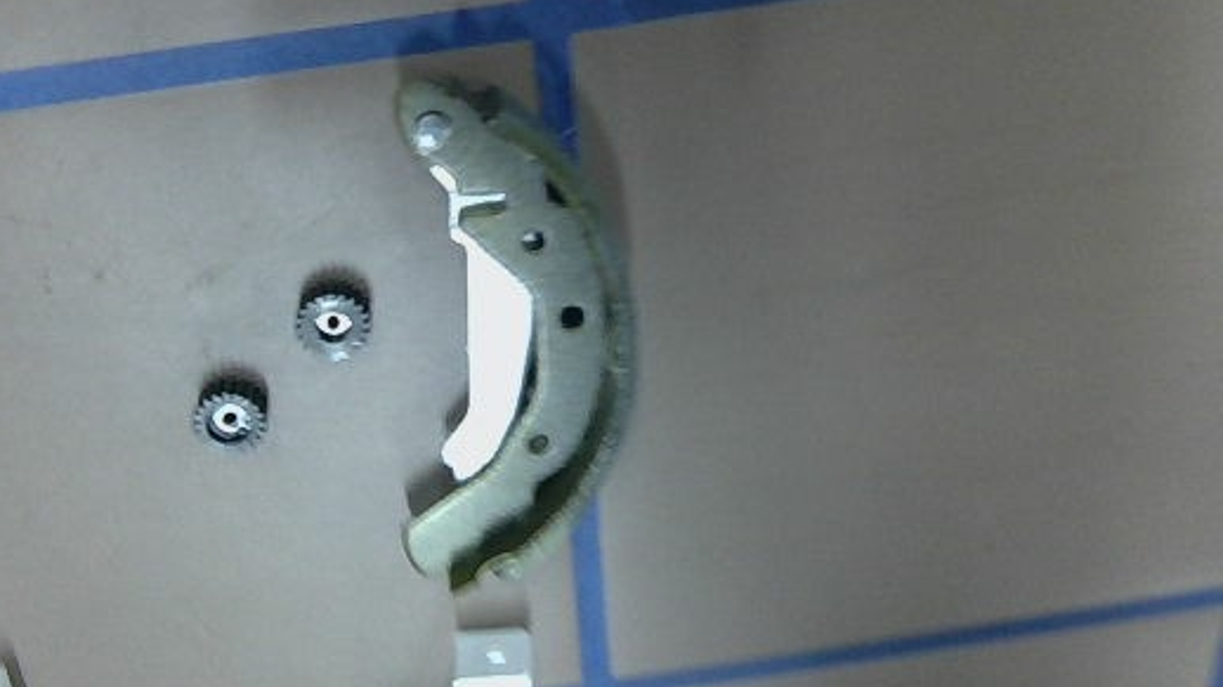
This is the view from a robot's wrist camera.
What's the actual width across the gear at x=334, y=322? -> Around 0.021 meters, I'd say.
